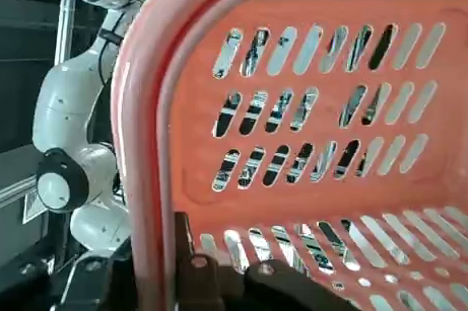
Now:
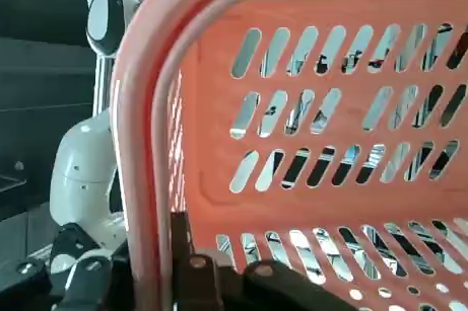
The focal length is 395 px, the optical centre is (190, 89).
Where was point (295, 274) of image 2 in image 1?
on the gripper
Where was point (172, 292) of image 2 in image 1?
on the gripper
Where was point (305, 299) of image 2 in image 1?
on the gripper
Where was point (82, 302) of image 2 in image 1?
on the gripper
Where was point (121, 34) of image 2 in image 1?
out of view
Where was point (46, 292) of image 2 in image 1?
on the gripper
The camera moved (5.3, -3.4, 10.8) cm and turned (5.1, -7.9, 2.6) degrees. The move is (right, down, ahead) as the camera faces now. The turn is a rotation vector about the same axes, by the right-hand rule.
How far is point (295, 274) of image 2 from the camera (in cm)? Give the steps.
Match in image 1: it moves with the camera, so can't triangulate
Depth ≈ 10.6 cm
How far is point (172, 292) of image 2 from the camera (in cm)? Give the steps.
Match in image 1: it moves with the camera, so can't triangulate
Depth ≈ 10.8 cm
